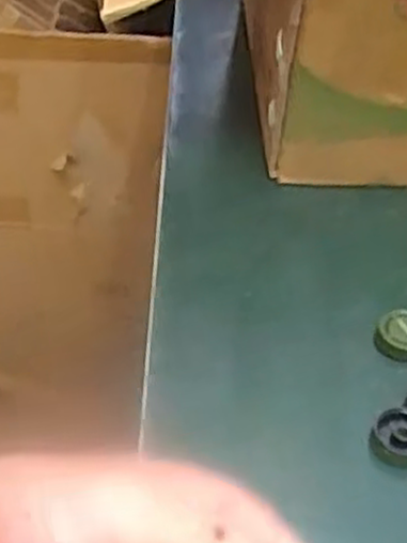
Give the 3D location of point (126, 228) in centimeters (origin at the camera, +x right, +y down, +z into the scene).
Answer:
(-8.6, -4.7, 91.6)

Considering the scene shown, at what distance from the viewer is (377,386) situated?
389 mm

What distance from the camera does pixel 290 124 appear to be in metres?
0.461

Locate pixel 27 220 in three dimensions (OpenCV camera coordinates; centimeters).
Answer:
(-19.7, -5.6, 90.9)

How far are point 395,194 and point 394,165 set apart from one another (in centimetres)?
2.0

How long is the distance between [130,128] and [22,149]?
0.373 feet

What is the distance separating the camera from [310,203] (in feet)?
1.575

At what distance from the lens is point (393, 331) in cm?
40.2

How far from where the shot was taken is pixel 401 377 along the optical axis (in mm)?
392

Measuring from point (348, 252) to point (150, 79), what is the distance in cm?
40.7

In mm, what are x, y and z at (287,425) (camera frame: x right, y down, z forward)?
(39, 71, 371)

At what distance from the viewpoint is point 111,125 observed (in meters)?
0.834

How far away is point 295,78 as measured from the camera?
17.50 inches

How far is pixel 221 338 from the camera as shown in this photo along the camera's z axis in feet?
1.309

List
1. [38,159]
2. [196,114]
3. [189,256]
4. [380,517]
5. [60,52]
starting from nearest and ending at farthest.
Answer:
[380,517] → [189,256] → [196,114] → [60,52] → [38,159]

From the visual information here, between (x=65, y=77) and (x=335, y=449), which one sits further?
(x=65, y=77)

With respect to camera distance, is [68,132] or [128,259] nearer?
[68,132]

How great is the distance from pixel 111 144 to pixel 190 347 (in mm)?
497

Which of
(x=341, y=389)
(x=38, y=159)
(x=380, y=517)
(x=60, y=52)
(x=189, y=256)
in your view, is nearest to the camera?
(x=380, y=517)

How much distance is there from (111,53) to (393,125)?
38.4 centimetres

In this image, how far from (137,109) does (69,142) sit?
0.079 m

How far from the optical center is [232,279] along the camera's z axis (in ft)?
1.402

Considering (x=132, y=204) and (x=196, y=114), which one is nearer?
(x=196, y=114)
